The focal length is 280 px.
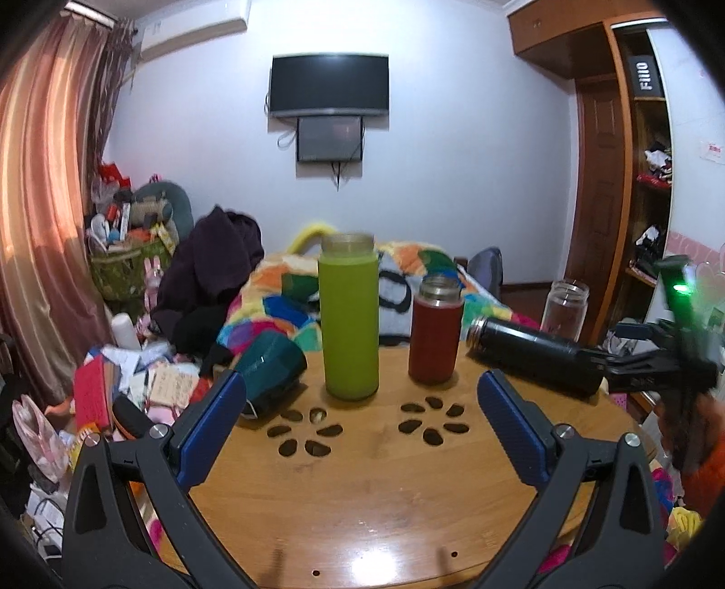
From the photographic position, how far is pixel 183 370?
2.011 ft

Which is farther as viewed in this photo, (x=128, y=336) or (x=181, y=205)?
(x=181, y=205)

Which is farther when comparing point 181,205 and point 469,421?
point 181,205

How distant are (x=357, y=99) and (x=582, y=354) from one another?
1.747 m

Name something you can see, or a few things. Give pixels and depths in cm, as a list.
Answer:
- red cup (436, 335): 30.7 cm
- round wooden table (363, 507): 17.6 cm

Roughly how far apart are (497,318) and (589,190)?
234.4 centimetres

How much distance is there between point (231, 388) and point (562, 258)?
282.4 centimetres

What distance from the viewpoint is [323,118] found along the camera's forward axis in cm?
144.5

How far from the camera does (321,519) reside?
6.42 inches

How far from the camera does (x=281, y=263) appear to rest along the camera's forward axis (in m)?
0.927

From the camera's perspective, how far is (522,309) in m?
1.892

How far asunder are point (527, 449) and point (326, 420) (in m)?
0.246

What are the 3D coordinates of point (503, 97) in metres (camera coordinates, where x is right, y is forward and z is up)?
(1.067, 1.527, 1.487)

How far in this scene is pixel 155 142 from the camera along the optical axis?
4.378 ft

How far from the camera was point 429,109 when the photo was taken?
60.79 inches

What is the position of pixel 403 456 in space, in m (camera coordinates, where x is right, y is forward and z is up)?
(0.037, 0.228, -0.153)

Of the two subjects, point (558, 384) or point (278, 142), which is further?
point (278, 142)

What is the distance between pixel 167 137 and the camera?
4.404 feet
